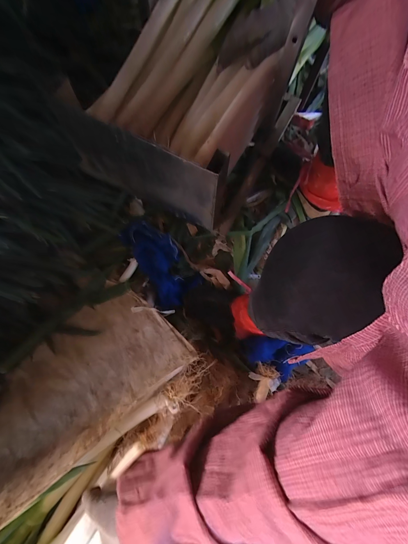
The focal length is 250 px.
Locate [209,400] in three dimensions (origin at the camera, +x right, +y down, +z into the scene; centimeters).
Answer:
(1.0, 25.9, 49.6)

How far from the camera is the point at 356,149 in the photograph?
34.8 cm

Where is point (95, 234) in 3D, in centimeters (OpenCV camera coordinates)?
(-29.4, -10.1, 66.6)

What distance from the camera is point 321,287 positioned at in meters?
0.209

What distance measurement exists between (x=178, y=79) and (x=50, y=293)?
1.815 ft

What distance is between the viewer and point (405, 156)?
21.1 cm

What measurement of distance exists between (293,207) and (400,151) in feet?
1.770

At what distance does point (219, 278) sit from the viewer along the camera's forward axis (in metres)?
0.656

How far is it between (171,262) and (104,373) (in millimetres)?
300

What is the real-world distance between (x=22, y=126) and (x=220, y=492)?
0.705m

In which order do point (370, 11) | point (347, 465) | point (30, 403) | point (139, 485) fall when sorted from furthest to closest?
point (30, 403), point (370, 11), point (139, 485), point (347, 465)

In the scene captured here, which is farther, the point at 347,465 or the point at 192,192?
the point at 192,192

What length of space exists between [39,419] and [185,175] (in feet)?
1.875

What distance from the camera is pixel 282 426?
0.697ft

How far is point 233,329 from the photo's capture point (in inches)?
24.84

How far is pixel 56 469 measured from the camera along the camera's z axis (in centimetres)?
37.1

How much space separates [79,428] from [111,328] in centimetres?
19.8

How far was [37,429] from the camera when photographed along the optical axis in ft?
1.662

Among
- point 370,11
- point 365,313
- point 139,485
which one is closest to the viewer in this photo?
point 365,313

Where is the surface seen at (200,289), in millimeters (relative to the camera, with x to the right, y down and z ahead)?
(-9, 46, 663)

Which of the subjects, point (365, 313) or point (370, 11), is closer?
point (365, 313)

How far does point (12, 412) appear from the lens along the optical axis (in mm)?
537

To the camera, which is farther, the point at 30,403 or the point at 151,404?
the point at 30,403
